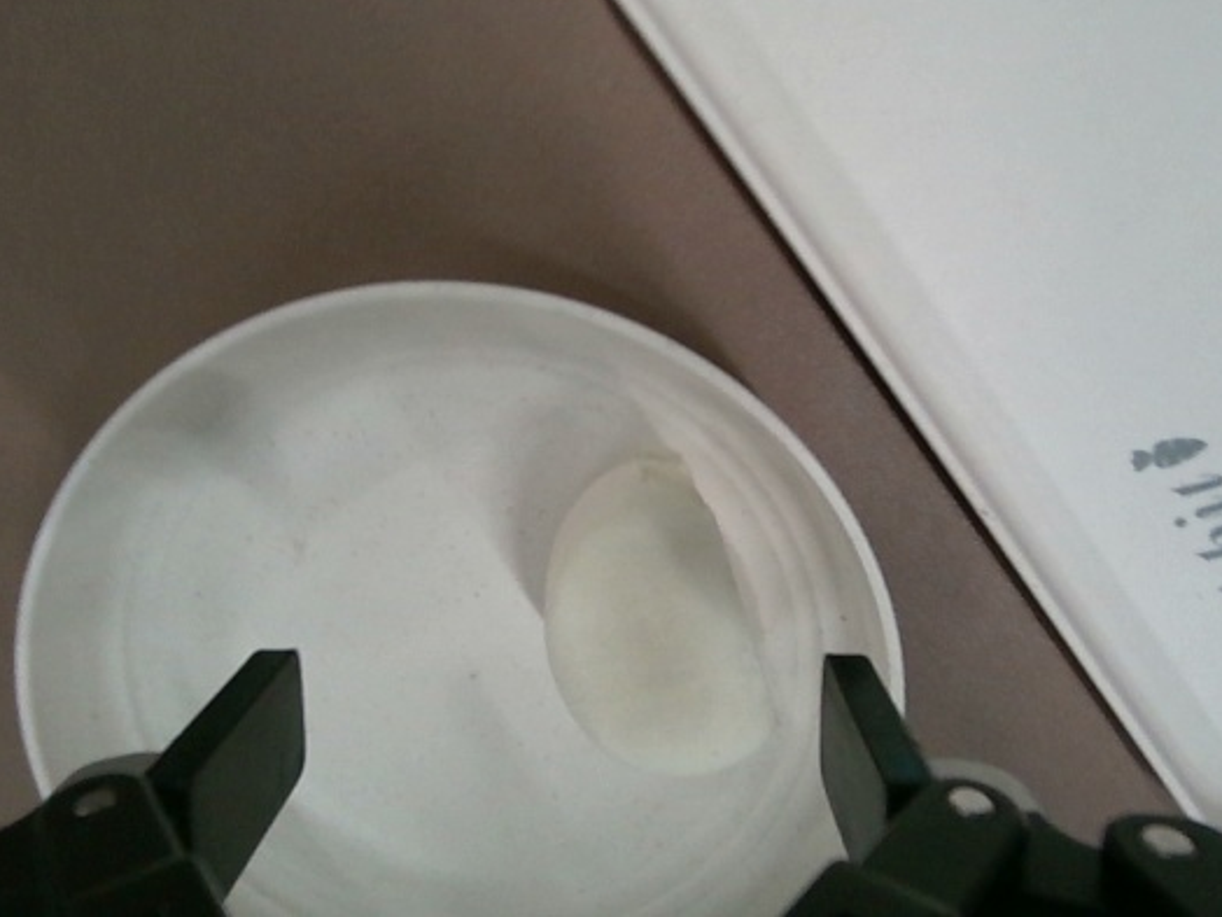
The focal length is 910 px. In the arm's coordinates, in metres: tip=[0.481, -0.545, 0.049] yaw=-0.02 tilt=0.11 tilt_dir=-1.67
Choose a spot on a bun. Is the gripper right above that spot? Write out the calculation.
Bun: pixel (658, 614)
Spot straight below the gripper: (568, 653)
Offset right in the image ≈ 0.019 m
Offset up in the image ≈ 0.008 m
Image right, in the arm's axes = (cos(yaw), sin(yaw)) = (cos(-0.02), sin(-0.02)) = (1.000, -0.020)
Image up, in the arm's axes = (-sin(yaw), cos(yaw)) = (0.020, 1.000)
Move = offset right · image right + offset up · image up = 0.019 · (1.000, -0.020) + 0.008 · (0.020, 1.000) = (0.019, 0.008) m
Goal = tip + move = (0.481, -0.545) + (0.019, 0.008) = (0.500, -0.537) m
Distance to move = √(0.019² + 0.008²) = 0.021 m
Lined up (within 0.02 m)? 0.021 ≥ 0.02, so no
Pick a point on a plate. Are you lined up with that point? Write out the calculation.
Plate: pixel (145, 474)
Spot straight below the gripper: (568, 653)
Offset right in the image ≈ -0.095 m
Offset up in the image ≈ 0.032 m
Image right, in the arm's axes = (cos(yaw), sin(yaw)) = (cos(-0.02), sin(-0.02)) = (1.000, -0.020)
Image up, in the arm's axes = (-sin(yaw), cos(yaw)) = (0.020, 1.000)
Move = offset right · image right + offset up · image up = -0.095 · (1.000, -0.020) + 0.032 · (0.020, 1.000) = (-0.094, 0.034) m
Goal = tip + move = (0.481, -0.545) + (-0.094, 0.034) = (0.387, -0.511) m
Distance to move = √((-0.094)² + 0.034²) = 0.100 m
Lined up (within 0.02 m)? 0.100 ≥ 0.02, so no
